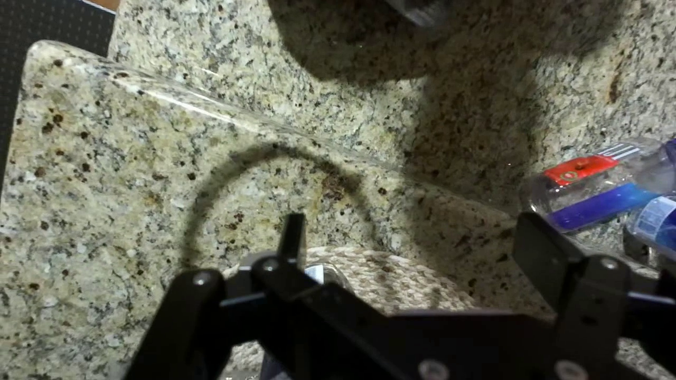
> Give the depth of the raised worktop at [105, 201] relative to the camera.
Roughly 12.0 in
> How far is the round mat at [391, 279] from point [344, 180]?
Roughly 3.9 in
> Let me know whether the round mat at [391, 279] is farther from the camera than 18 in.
No
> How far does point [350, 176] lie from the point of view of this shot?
Roughly 12.5 in
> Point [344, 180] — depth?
Roughly 12.5 in
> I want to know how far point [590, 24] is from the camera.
Roughly 16.0 in
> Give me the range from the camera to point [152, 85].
Roughly 11.3 in
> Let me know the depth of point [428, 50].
Roughly 15.8 in
